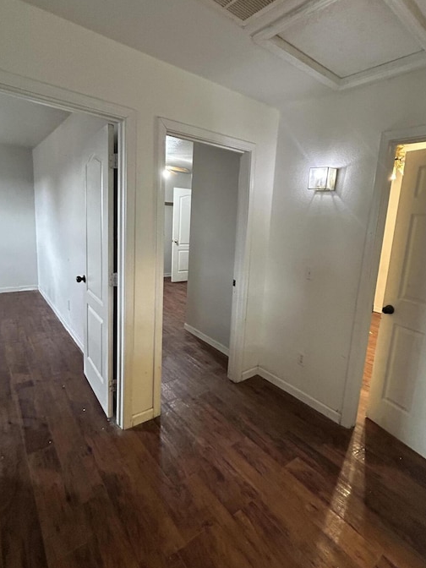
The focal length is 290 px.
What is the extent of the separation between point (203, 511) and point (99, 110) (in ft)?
7.29

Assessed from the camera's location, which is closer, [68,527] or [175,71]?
[68,527]

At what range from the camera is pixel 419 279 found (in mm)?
1905

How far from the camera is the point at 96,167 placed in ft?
6.83

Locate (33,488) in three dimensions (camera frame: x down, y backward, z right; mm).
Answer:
(1095, -1701, -969)

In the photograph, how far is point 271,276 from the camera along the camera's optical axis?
2.67 m

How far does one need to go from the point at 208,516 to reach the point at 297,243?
6.18 ft

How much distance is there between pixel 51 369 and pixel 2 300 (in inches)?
104

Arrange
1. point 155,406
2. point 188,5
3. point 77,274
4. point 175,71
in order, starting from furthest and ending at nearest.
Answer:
1. point 77,274
2. point 155,406
3. point 175,71
4. point 188,5

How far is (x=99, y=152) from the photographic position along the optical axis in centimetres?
199

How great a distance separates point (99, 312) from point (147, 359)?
1.67 feet

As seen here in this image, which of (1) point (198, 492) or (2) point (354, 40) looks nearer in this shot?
(2) point (354, 40)

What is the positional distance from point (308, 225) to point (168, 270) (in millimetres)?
5060

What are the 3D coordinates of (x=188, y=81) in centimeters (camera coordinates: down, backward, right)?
(-135, -185, -16)

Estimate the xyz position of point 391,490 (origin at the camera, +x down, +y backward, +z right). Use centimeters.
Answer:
(119, -176, 104)

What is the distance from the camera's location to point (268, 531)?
151 centimetres

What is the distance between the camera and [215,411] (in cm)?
237

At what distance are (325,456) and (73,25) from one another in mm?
2900

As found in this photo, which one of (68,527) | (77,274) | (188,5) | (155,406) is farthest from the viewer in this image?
(77,274)

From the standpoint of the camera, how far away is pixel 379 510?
1640 millimetres

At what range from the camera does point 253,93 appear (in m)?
2.10

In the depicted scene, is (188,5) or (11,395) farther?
(11,395)

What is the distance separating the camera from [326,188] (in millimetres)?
2085
